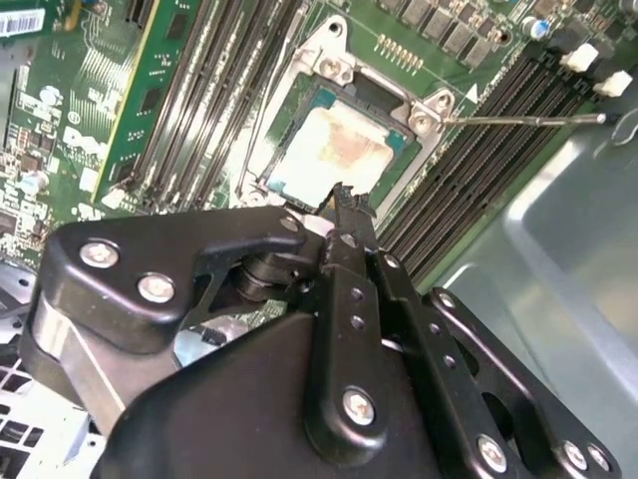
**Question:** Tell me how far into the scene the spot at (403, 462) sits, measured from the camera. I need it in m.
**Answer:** 0.065 metres

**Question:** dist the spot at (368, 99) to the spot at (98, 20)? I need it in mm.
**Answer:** 112 millimetres

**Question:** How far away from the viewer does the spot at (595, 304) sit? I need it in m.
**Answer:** 0.144 metres

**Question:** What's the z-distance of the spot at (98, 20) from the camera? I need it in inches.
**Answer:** 6.0 inches

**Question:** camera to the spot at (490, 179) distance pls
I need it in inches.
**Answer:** 7.6 inches

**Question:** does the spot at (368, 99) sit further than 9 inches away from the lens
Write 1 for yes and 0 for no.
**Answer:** 0

